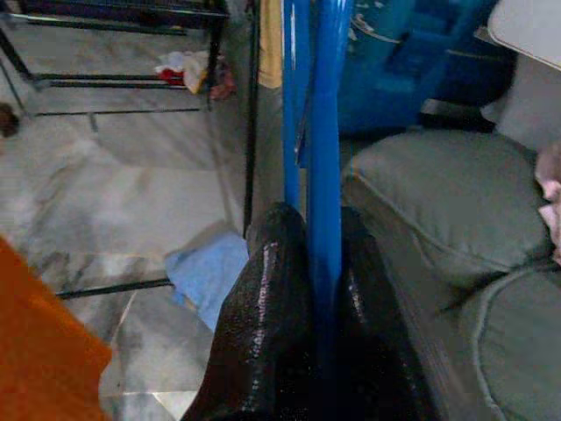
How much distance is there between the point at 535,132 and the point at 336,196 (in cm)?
47.0

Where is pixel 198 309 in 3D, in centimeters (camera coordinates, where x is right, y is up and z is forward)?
(-17.4, -21.7, 75.3)

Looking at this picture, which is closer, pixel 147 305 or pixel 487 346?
pixel 487 346

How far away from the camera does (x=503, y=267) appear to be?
0.29 m

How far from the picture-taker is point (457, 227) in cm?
32.8

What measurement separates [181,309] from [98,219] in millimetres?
321

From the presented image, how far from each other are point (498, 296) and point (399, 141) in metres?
0.20

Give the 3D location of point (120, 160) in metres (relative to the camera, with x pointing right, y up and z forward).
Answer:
(-0.455, 0.133, 1.008)

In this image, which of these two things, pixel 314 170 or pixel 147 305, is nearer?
pixel 314 170

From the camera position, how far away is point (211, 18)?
91.7cm

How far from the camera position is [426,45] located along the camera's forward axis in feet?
1.38

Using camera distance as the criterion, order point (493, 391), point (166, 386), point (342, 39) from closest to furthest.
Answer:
point (342, 39)
point (493, 391)
point (166, 386)

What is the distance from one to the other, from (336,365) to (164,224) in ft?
2.94

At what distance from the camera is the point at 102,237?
0.85 m

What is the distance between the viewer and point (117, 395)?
2.145ft

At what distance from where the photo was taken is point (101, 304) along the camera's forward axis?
2.478 ft

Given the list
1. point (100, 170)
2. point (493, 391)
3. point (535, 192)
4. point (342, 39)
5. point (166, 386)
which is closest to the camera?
point (342, 39)

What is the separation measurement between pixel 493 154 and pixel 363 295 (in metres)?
0.39

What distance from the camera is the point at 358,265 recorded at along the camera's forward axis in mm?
64

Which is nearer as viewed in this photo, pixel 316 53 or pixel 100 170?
pixel 316 53

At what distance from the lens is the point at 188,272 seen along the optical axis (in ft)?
2.55

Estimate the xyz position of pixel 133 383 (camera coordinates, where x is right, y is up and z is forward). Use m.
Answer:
(-0.280, -0.337, 0.675)

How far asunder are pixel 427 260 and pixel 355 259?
31.9cm
